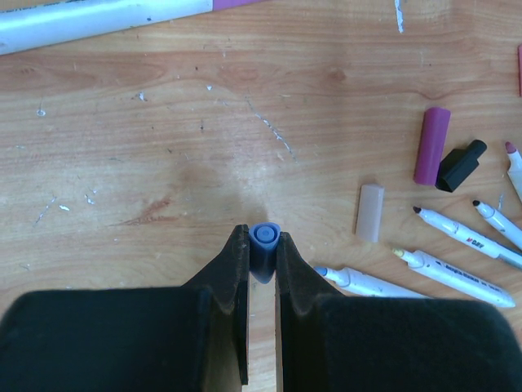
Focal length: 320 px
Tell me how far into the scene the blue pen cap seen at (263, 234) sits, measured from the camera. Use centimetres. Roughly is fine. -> The blue pen cap seen at (263, 234) sits about 12 cm away.
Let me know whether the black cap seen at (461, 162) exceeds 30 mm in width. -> No.
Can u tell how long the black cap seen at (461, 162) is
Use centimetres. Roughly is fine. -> 4 cm, roughly.
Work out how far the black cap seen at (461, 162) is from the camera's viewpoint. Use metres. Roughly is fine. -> It's about 0.18 m away.
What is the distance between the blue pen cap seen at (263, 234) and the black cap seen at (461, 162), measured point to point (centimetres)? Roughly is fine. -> 13 cm or so.
